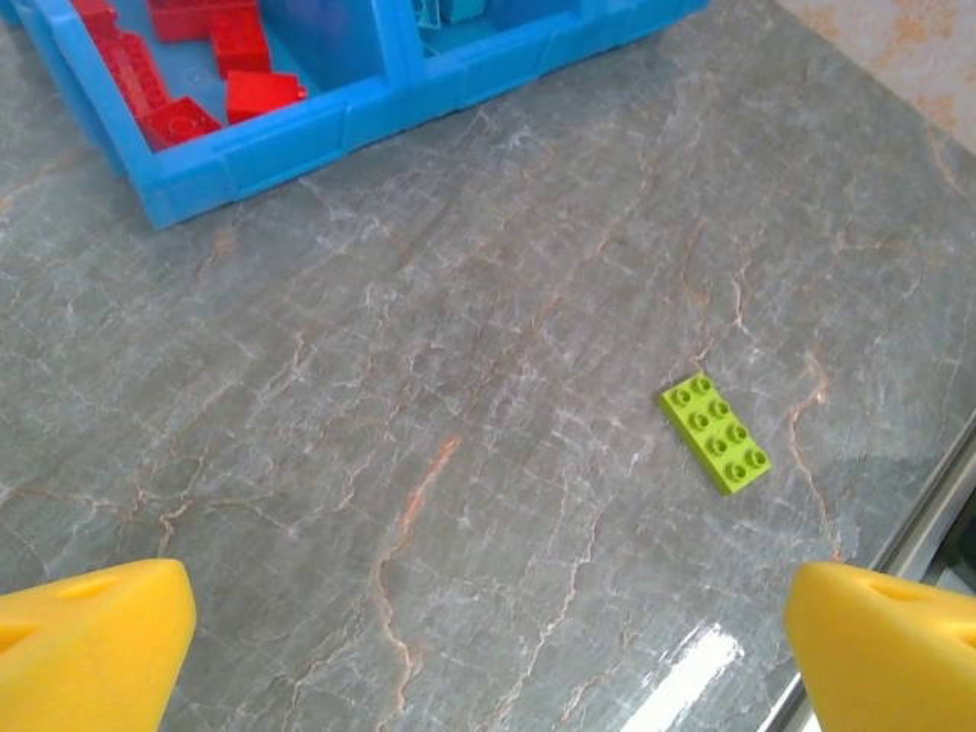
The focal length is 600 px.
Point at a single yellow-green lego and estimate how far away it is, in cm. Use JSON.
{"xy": [717, 435], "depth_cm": 32.5}
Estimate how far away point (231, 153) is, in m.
0.290
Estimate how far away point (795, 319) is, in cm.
38.8
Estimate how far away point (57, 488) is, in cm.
25.7
